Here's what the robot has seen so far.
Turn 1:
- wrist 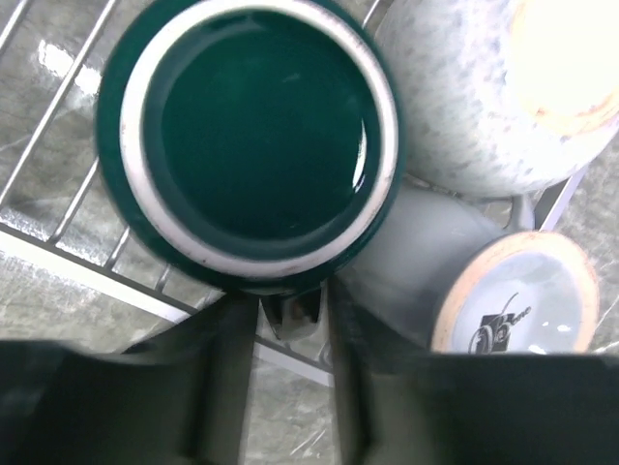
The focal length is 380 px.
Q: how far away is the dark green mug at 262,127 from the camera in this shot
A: Around 10.3cm
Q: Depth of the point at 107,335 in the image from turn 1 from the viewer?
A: Around 21.4cm
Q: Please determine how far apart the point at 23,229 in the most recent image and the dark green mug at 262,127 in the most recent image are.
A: Around 16.2cm
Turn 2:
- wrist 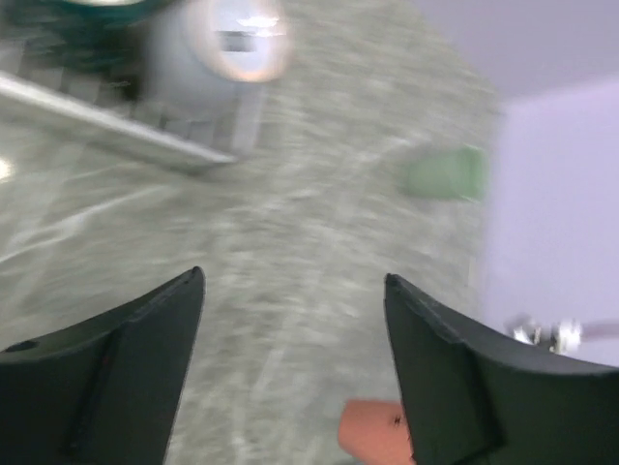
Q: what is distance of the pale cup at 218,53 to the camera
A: Around 24.3cm
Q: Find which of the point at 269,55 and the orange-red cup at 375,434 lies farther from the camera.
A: The orange-red cup at 375,434
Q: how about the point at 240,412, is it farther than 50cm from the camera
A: No
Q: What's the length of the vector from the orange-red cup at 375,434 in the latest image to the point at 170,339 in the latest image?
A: Around 27.9cm
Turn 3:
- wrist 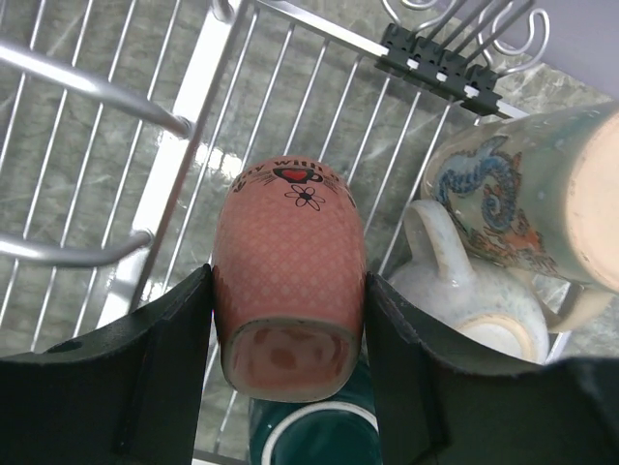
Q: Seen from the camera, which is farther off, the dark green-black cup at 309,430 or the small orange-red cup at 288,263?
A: The dark green-black cup
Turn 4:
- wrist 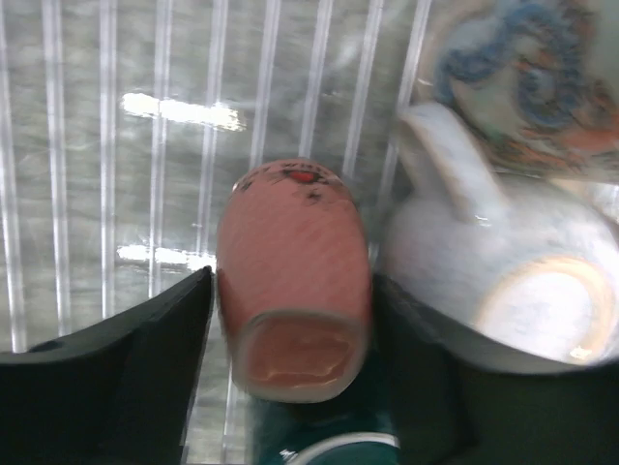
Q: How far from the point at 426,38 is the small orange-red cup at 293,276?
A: Around 18.3cm
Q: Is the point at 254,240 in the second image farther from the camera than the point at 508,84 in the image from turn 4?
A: Yes
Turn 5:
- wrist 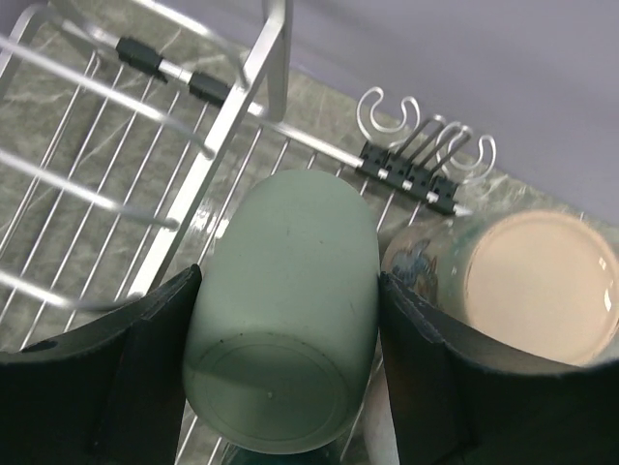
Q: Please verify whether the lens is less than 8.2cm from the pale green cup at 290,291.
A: No
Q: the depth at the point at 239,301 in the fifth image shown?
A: Around 10.4cm
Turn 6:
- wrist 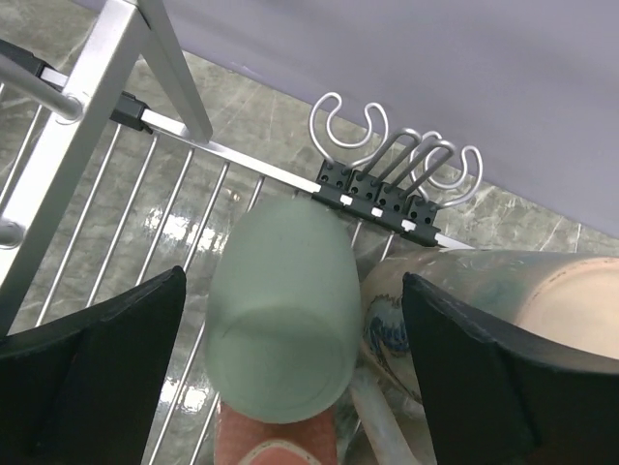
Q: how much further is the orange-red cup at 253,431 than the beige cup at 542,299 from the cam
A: Around 4.8cm
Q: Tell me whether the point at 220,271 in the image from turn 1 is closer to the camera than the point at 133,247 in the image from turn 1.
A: Yes
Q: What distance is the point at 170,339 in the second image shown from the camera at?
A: Around 11.4cm
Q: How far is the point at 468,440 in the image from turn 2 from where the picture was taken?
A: Around 7.3cm
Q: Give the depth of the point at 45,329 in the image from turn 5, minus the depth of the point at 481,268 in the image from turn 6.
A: 17.7cm
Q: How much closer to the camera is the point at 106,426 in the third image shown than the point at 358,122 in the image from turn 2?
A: 46.9cm
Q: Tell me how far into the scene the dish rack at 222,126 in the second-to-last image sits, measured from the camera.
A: Around 14.1cm
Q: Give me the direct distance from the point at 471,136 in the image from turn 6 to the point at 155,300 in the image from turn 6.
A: Around 23.0cm
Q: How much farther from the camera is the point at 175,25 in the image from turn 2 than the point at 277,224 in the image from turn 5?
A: 11.7cm
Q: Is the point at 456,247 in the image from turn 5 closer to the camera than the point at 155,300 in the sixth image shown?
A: No
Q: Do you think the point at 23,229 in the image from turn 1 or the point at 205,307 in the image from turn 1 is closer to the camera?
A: The point at 205,307 in the image from turn 1
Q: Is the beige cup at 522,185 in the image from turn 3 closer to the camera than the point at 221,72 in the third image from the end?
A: Yes
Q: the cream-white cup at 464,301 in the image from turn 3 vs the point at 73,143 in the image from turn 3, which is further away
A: The point at 73,143 in the image from turn 3
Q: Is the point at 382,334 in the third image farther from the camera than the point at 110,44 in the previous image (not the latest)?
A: No
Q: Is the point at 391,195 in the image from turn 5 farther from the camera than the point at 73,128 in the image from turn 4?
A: Yes
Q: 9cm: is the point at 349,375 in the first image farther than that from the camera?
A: No
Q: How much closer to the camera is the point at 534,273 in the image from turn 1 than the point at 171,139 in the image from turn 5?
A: 22.1cm
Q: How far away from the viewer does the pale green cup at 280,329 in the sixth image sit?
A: Around 13.3cm
